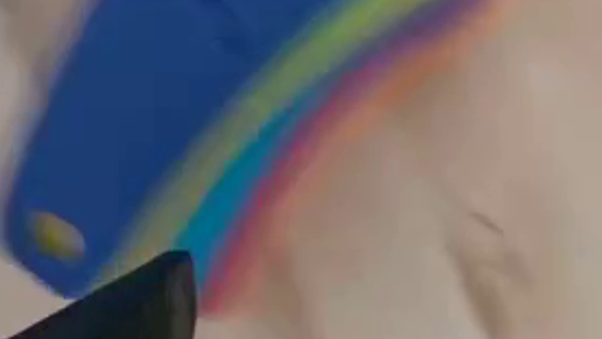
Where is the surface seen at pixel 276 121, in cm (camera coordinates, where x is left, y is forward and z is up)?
(0.4, 14.2, 1.0)

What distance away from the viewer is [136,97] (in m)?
0.145

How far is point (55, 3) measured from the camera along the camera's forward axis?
215 mm

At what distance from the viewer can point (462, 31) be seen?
197 millimetres

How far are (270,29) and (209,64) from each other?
0.046 ft

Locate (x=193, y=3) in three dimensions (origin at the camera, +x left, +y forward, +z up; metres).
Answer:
(0.020, 0.139, 0.032)

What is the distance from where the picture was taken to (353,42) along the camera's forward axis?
0.452 ft

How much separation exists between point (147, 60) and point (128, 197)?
0.029 meters

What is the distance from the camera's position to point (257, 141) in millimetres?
144

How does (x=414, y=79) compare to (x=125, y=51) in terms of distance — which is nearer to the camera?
(x=125, y=51)

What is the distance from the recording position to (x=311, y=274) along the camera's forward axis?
203mm

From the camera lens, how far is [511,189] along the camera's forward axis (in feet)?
0.639

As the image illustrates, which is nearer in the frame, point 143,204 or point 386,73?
point 143,204

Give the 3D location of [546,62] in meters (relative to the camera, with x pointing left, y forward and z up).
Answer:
(-0.069, 0.194, 0.030)

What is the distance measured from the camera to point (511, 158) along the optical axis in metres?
0.195

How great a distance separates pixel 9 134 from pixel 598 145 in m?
0.171

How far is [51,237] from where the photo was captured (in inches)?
6.10

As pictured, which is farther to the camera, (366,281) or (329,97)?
(366,281)

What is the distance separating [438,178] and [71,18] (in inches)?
4.63

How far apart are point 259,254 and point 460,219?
0.191 ft
